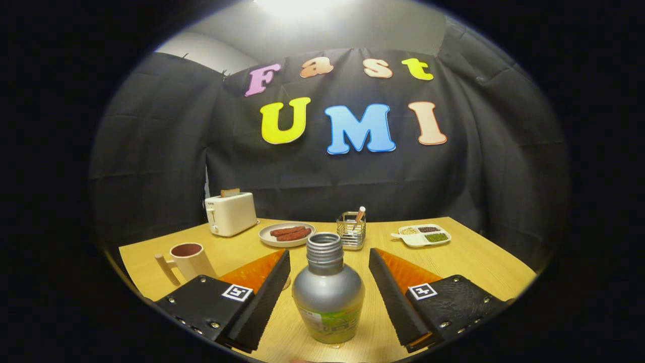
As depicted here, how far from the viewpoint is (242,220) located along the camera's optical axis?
1.985 feet

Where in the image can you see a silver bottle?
[328, 292]

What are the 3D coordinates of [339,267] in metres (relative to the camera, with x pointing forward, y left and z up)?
(0.117, -0.010, -0.072)

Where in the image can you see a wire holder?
(351, 230)

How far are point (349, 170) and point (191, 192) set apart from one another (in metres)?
1.114

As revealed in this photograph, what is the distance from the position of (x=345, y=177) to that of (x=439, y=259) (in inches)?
23.42

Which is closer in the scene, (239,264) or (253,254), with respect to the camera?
(239,264)

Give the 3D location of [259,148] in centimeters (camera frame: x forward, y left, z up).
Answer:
(90.4, 39.7, 26.6)

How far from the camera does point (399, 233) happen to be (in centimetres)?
48.9

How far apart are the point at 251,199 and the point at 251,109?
0.723 meters

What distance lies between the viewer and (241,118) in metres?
0.933

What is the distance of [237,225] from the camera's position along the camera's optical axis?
57.3 centimetres

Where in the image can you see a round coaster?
[286,283]

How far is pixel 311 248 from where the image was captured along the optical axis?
0.378 feet

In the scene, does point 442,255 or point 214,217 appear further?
point 214,217

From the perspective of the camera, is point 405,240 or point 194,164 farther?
point 194,164

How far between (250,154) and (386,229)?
0.876m

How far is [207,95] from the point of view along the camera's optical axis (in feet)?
3.023

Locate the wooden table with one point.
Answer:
(479, 257)

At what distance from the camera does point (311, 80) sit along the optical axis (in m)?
0.818

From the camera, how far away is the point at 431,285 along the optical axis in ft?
0.211

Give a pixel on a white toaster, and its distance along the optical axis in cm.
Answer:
(231, 213), 54.8 cm

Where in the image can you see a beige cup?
(188, 259)
